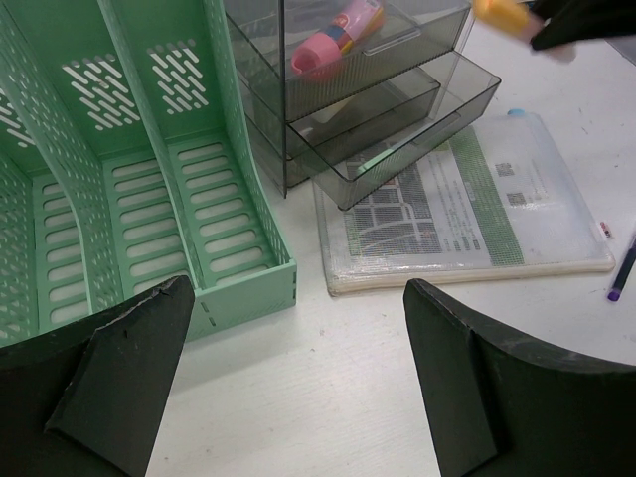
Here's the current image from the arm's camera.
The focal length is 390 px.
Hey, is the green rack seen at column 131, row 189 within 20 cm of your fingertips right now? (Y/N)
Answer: N
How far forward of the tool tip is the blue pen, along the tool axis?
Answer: 15.8 cm
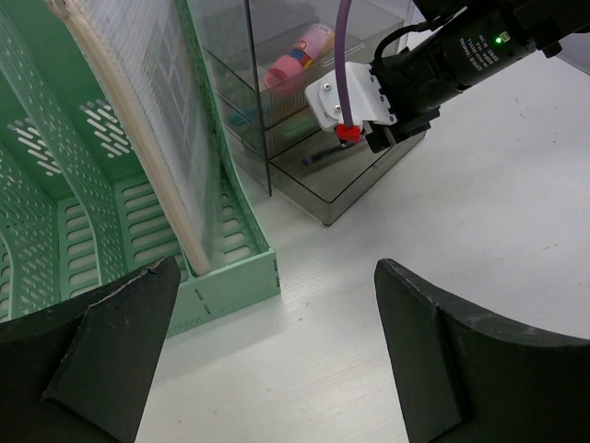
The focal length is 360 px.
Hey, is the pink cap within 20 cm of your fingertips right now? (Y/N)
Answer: N
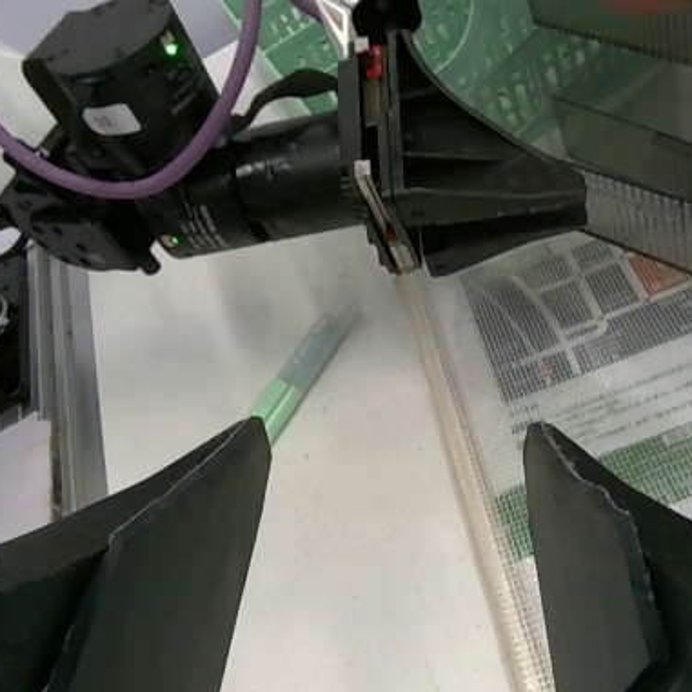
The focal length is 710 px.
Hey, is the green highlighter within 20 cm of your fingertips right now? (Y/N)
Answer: N
